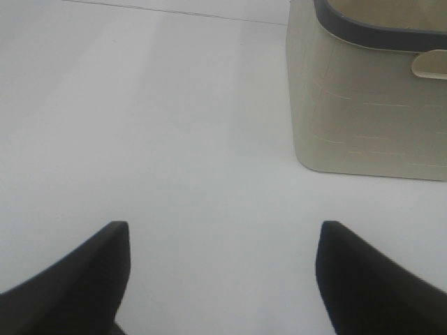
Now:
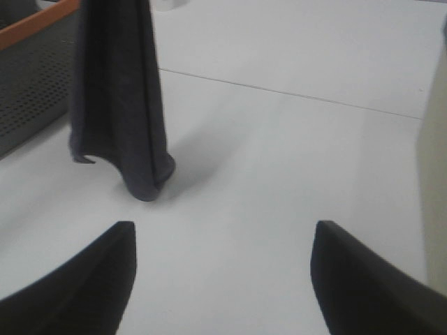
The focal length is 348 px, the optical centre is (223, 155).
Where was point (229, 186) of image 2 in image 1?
[120, 103]
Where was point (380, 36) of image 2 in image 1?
out of view
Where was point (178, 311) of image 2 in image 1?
[80, 216]
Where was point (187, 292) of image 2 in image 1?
[87, 199]
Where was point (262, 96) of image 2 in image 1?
[145, 19]
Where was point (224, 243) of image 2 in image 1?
[121, 152]
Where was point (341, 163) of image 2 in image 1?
[226, 71]
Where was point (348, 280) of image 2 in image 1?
on the gripper
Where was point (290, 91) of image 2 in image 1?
[173, 13]
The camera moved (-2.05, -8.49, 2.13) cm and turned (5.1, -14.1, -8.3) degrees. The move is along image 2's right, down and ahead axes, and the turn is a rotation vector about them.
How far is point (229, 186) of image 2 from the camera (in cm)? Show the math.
Match in image 1: (120, 103)
Lens distortion: small
Without the rotation = (120, 103) rotated by (-5.1, 14.1, 8.3) degrees = (215, 128)
Shift in y = 128 - 186 = -58 px
Pixels from centre = 128 - 155 = -27 px
Depth = (focal length * move down - pixels from centre * move ahead) / shift = (348 * (-8.49) - (-27) * 2.13) / (-58) = (-2954.52 - (-57.51)) / (-58) = -2897.01 / (-58) = 49.9 cm
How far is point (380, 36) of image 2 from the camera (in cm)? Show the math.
Match in image 1: out of view, so can't triangulate
Depth ~ 79.2 cm
